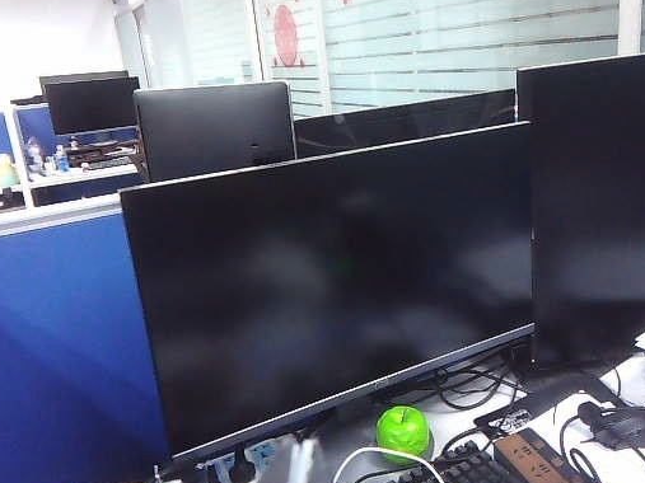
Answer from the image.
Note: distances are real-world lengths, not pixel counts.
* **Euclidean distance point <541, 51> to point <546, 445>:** 0.98 metres.
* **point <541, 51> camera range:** 1.41 metres.
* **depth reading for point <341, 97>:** 2.46 metres.
